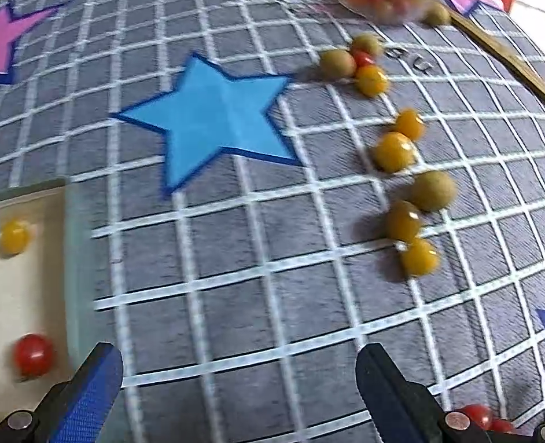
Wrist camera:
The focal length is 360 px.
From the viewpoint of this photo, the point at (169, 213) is 195 millimeters away.
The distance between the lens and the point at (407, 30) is 296 millimeters.
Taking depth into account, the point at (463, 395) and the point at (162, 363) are 160 millimeters apart.
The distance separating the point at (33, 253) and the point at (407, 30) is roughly 363 millimeters.
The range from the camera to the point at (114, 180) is 203 millimeters.
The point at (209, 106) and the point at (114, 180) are 81 millimeters apart.
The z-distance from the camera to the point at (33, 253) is 176 millimeters.
